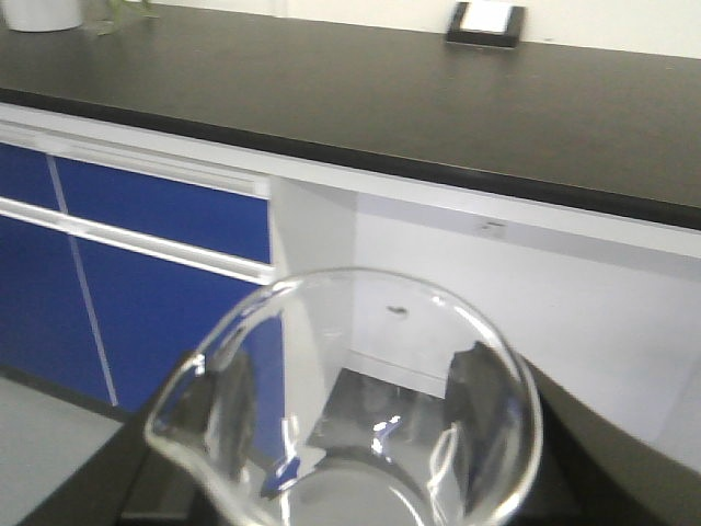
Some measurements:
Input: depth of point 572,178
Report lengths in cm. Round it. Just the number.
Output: 58
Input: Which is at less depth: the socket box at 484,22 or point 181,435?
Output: point 181,435
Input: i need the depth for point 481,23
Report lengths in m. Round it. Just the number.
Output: 1.13
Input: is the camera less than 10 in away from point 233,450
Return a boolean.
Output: true
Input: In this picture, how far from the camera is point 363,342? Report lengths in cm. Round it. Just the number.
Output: 12
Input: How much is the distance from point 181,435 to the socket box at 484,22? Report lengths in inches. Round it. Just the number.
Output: 47
